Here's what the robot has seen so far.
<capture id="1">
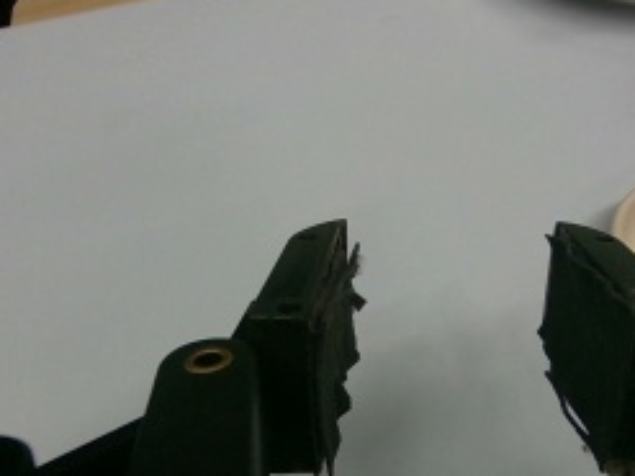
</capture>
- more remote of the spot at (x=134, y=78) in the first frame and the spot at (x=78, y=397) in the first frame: the spot at (x=134, y=78) in the first frame
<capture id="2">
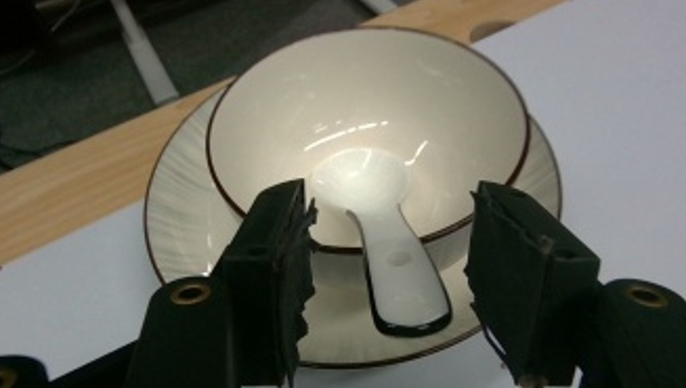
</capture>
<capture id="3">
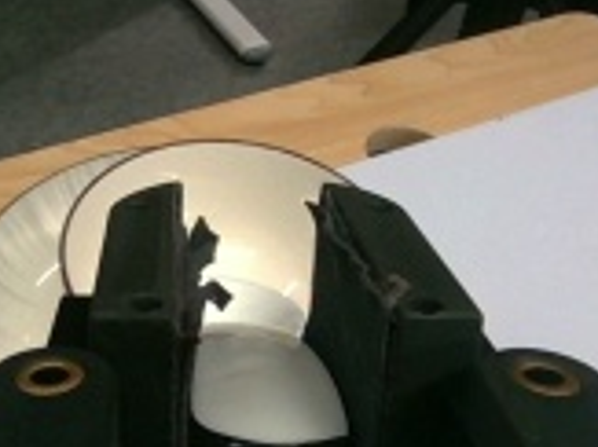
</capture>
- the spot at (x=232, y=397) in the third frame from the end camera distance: 6.7 cm
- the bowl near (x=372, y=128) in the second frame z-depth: 21.2 cm
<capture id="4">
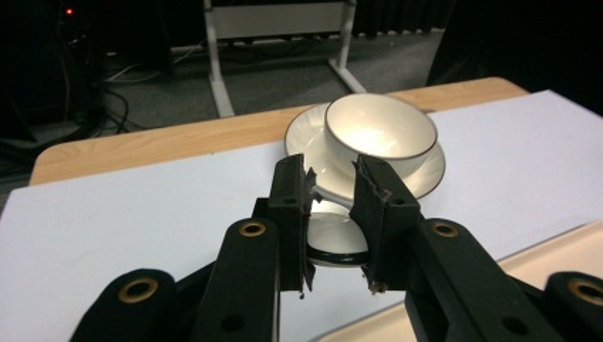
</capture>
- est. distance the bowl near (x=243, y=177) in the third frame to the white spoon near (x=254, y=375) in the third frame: 21.2 cm
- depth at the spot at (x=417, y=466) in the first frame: 14.4 cm
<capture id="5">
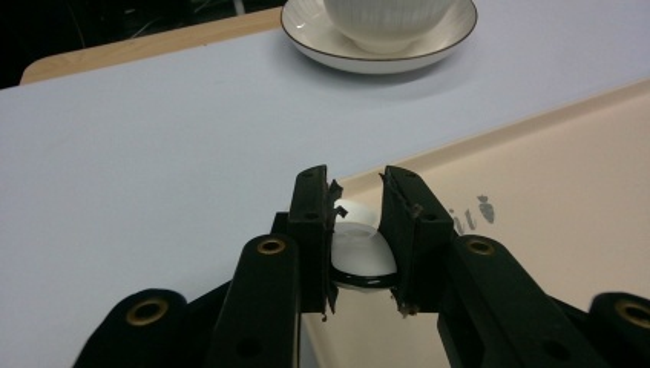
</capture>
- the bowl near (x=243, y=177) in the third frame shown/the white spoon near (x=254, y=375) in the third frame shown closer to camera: the white spoon
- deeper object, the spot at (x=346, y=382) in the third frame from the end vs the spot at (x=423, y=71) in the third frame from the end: the spot at (x=423, y=71) in the third frame from the end
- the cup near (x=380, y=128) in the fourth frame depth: 36.1 cm
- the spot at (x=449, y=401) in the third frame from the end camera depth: 8.3 cm
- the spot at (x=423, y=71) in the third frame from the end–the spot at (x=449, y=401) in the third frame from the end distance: 47.5 cm
